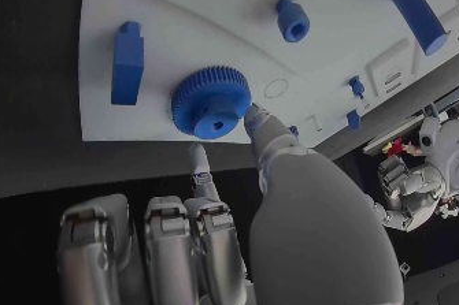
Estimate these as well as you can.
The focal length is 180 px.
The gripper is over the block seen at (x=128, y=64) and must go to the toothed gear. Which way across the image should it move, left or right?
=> right
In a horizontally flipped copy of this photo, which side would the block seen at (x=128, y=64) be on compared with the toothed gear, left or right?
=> right
